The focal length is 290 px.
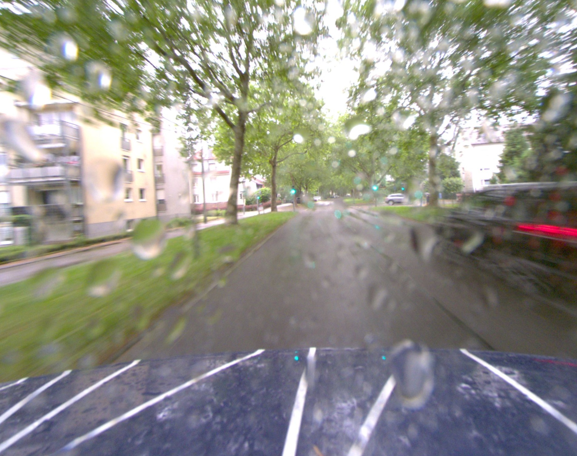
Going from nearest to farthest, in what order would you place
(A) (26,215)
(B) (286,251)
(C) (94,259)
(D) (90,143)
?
(B) (286,251) < (C) (94,259) < (A) (26,215) < (D) (90,143)

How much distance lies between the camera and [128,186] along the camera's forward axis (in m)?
25.9

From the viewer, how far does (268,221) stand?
2008 cm

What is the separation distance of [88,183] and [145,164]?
7360 mm

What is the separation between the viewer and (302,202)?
65630mm

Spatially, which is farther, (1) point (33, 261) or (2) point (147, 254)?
(1) point (33, 261)

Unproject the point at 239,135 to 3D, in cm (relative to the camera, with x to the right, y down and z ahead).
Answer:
(-284, -521, 1629)

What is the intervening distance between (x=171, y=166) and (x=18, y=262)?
67.2ft

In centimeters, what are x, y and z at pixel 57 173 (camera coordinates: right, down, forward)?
(-1499, -357, 1997)

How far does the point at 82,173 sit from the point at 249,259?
19.0 metres

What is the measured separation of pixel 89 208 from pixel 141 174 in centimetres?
685

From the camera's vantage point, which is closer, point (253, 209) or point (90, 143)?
point (90, 143)

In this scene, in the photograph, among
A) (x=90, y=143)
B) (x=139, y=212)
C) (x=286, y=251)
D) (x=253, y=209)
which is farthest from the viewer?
(x=253, y=209)

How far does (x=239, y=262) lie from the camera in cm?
823

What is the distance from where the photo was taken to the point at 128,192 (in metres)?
26.4

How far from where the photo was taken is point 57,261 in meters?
11.8

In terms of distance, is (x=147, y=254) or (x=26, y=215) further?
(x=26, y=215)

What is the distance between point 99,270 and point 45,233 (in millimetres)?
18705

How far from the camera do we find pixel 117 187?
24514 mm

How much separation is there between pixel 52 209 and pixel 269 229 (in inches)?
592

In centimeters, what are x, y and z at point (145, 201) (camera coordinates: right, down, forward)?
(-1333, -258, 2815)

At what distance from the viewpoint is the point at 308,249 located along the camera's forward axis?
9.53 m

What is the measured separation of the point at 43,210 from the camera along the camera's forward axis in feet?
66.5
